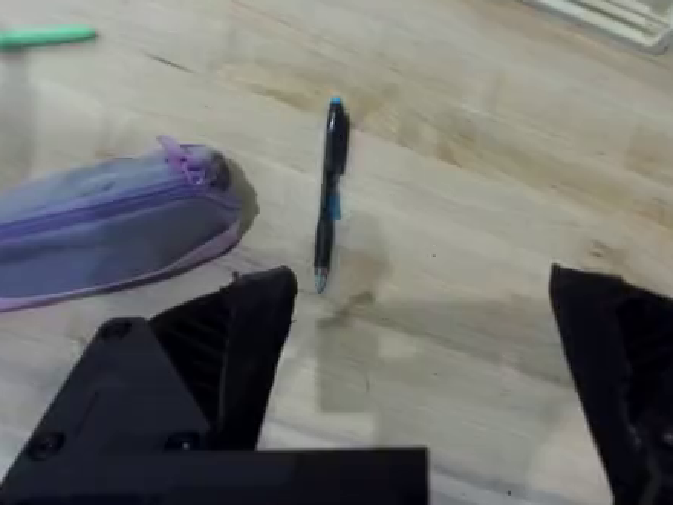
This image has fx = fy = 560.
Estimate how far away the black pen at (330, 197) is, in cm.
42.7
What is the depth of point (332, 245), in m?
0.419
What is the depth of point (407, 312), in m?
0.420
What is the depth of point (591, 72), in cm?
46.5
